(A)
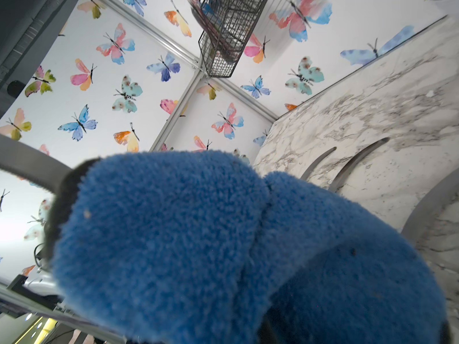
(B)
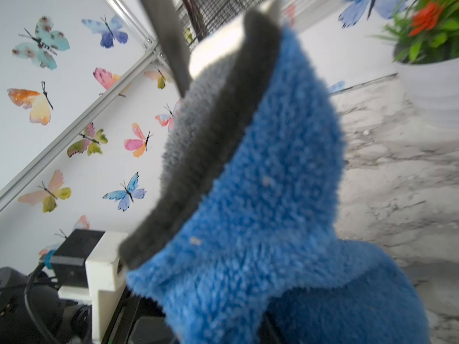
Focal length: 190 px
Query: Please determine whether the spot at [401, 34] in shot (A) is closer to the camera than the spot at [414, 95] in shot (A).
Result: No.
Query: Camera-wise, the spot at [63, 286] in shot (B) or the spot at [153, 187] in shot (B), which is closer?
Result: The spot at [63, 286] in shot (B).
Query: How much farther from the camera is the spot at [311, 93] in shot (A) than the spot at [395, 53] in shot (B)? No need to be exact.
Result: 39 centimetres.
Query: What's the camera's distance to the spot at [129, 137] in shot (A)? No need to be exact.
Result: 78 centimetres.
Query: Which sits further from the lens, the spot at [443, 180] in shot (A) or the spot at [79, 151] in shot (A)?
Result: The spot at [79, 151] in shot (A).
